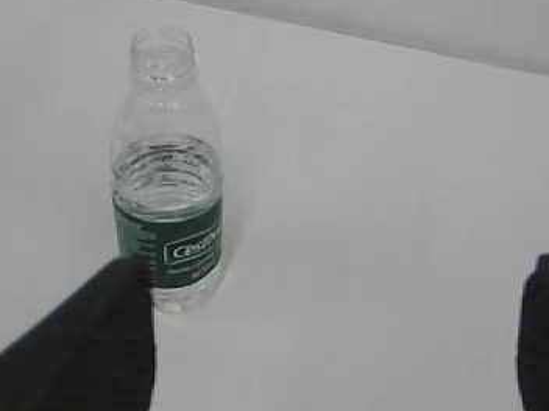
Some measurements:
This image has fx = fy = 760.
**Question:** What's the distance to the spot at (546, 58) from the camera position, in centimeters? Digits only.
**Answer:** 66.5

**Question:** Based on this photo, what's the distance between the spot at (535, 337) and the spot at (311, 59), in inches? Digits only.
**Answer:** 21.9

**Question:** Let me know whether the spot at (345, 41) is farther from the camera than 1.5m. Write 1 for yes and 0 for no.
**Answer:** 0

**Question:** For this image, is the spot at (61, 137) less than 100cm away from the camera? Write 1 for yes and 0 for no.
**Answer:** 1

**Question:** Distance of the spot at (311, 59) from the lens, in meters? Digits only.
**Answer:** 0.649

